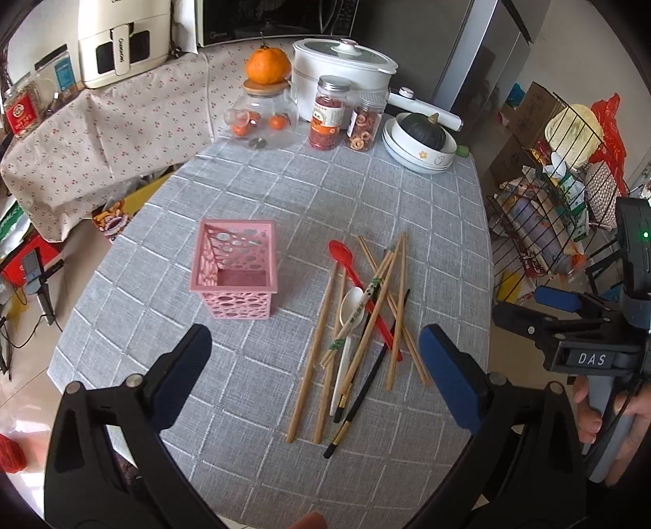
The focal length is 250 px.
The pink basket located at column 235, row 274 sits 31 centimeters from the camera.
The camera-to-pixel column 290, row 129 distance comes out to 49 centimeters.
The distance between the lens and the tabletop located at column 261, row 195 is 38 centimeters.
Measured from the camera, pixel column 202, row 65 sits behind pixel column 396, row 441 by 18 centimeters.
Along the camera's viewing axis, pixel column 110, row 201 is 46 centimeters out.
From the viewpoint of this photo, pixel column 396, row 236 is 39 centimeters away.
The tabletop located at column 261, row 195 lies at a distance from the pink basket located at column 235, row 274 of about 14 centimeters.
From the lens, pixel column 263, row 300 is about 23 centimeters away.
